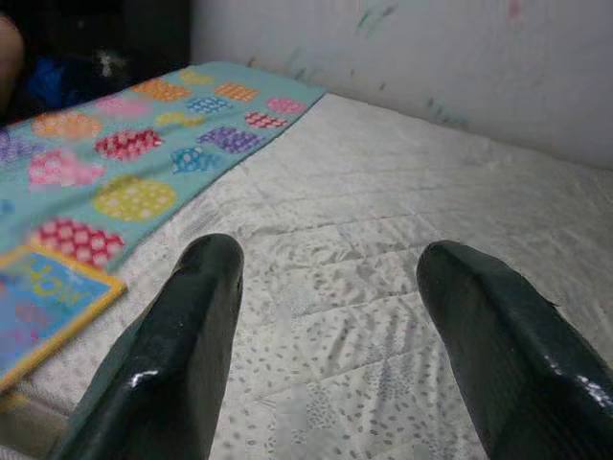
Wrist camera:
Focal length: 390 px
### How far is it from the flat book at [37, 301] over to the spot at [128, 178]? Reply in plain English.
They're about 325 mm apart.

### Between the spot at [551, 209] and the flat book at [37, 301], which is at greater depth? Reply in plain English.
Looks like the spot at [551, 209].

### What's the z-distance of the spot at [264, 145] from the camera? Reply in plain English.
The spot at [264, 145] sits about 986 mm away.

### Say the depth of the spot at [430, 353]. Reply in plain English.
Looks like 532 mm.

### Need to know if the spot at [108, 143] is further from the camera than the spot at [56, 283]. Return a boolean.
true

